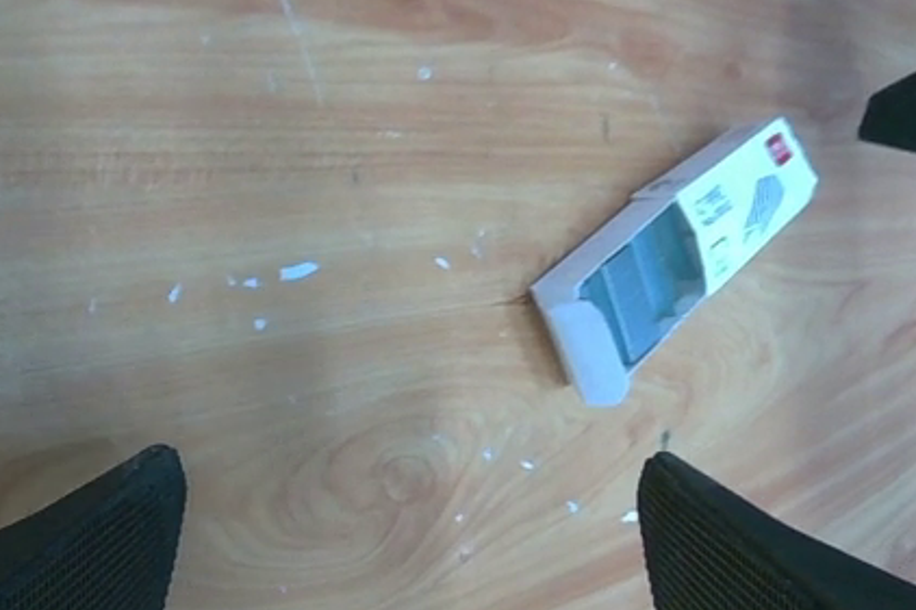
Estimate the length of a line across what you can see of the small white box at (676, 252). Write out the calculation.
Real span: about 3.3 cm
Edge pixels: (628, 204), (716, 291)
Apparent span = sqrt((716 - 628)^2 + (291 - 204)^2) = 124 px
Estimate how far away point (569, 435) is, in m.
0.235
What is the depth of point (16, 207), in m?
0.143
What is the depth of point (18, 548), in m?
0.099
